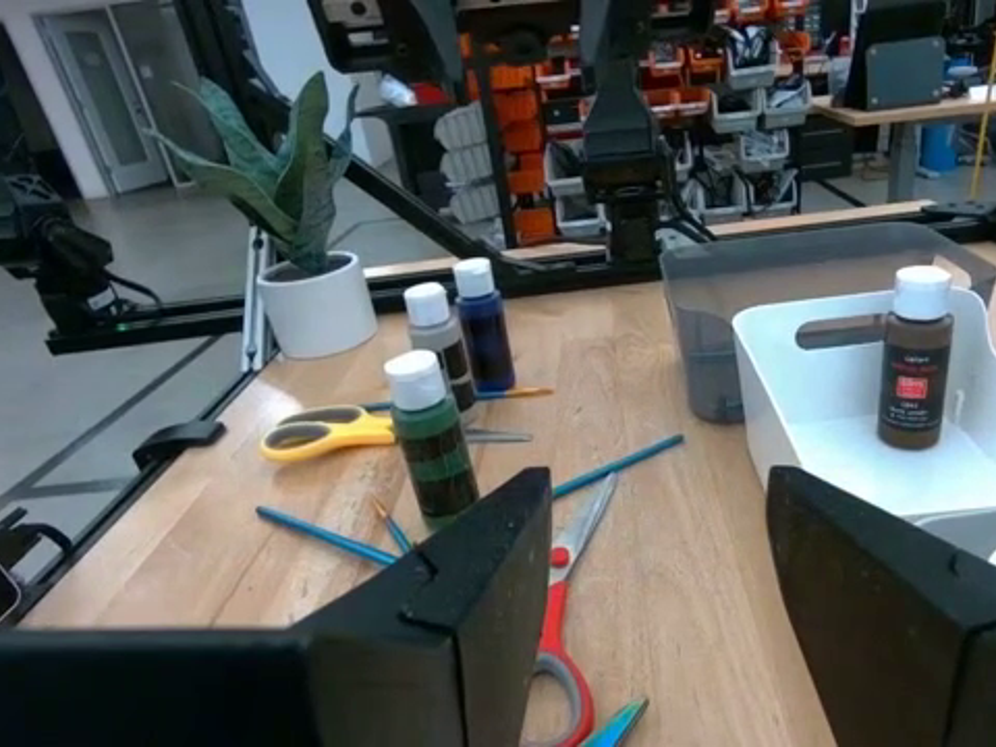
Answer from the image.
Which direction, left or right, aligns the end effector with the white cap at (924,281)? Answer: right
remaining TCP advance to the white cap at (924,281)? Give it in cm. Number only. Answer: 24.2
